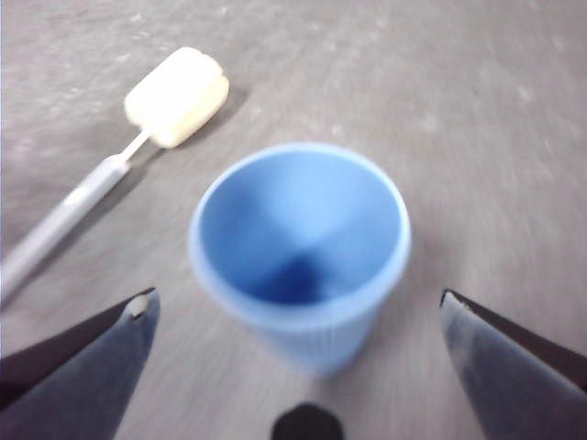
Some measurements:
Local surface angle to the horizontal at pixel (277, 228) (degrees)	82 deg
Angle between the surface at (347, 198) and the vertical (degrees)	9 deg
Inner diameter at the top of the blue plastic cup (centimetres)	7 centimetres
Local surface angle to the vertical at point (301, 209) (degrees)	10 deg
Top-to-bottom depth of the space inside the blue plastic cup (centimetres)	10 centimetres
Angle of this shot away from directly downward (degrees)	37 deg
